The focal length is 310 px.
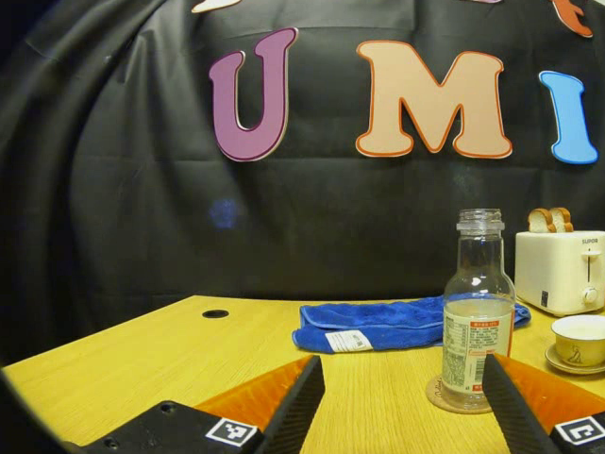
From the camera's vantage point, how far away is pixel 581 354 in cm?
16.8

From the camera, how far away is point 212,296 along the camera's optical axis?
26.50 inches

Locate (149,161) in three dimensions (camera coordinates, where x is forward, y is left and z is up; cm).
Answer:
(65.2, 38.3, 16.9)

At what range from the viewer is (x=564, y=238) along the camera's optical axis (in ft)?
1.12

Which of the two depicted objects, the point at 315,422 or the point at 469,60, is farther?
the point at 469,60

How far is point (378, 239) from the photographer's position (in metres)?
0.58

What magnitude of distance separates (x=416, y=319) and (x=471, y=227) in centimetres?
25.4

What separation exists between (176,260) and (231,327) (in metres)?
0.27

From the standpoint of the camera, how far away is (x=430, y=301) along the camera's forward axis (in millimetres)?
463

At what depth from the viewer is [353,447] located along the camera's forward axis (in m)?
0.17

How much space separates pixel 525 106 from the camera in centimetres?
47.9

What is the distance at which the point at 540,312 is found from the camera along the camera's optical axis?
0.39 meters

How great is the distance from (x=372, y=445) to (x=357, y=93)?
0.62 metres

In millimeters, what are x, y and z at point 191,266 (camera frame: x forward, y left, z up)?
(662, 263, -98)

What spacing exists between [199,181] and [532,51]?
864 millimetres

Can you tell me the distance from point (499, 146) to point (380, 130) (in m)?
0.25

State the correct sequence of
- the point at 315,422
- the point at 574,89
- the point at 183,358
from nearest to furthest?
the point at 315,422 < the point at 183,358 < the point at 574,89

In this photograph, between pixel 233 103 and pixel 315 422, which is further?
pixel 233 103

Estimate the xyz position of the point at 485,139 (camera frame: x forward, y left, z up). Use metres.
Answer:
(0.502, -0.356, 0.209)

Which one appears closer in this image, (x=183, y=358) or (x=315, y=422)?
(x=315, y=422)

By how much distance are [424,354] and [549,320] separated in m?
0.24

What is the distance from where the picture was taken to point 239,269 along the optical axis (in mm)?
645

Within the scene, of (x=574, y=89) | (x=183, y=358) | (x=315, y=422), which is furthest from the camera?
(x=574, y=89)
